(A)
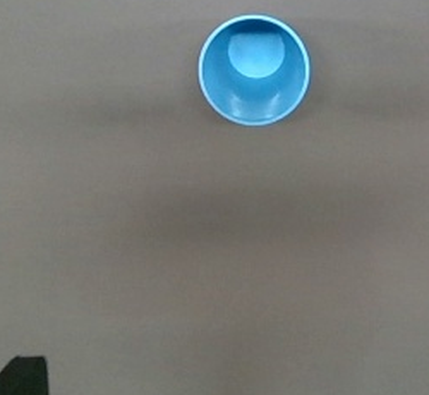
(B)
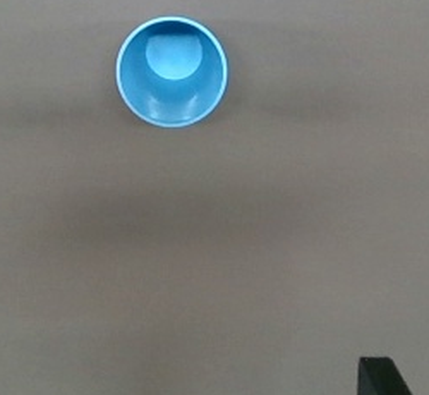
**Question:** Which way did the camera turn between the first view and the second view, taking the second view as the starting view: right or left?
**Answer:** left

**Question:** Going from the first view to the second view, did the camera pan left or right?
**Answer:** right

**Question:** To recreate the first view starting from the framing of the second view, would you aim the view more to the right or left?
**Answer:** left

